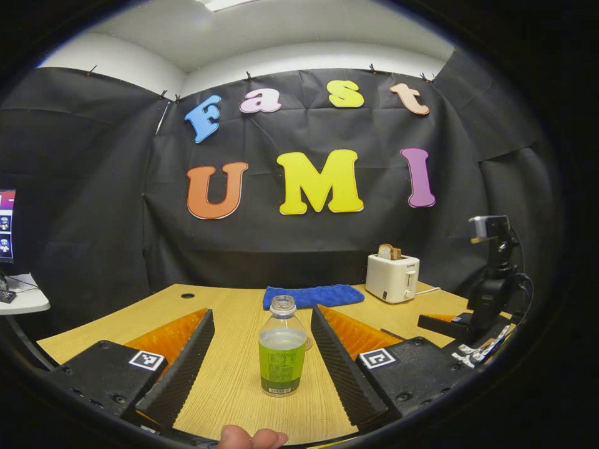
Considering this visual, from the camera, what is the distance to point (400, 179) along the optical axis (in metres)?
0.76

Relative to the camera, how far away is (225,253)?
2.399 ft

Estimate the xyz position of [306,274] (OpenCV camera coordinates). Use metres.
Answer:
(0.029, 0.212, 0.736)

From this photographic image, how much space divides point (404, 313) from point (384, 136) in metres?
0.80

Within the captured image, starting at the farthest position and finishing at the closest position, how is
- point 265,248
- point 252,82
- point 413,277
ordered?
point 252,82 > point 265,248 > point 413,277

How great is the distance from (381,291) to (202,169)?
91.0 centimetres

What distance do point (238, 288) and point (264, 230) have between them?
0.29m

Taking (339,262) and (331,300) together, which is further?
(339,262)

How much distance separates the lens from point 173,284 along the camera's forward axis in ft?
2.40

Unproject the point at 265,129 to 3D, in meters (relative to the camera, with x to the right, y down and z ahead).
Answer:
(-0.139, -0.508, 0.829)

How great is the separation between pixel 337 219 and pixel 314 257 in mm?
186

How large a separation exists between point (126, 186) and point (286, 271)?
32.68 inches

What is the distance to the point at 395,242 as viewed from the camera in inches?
29.64

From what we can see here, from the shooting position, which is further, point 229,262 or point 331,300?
point 229,262

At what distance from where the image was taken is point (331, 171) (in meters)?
0.77

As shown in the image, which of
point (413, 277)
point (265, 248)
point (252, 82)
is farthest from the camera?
point (252, 82)

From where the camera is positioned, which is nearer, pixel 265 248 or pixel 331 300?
pixel 331 300

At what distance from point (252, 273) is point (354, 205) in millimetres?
495

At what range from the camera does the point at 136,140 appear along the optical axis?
2.213 ft

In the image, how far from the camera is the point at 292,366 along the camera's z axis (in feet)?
0.55

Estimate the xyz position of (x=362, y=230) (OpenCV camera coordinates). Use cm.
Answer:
(24.3, 2.4, 74.2)

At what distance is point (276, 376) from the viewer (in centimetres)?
16.6

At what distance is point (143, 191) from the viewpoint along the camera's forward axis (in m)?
0.73
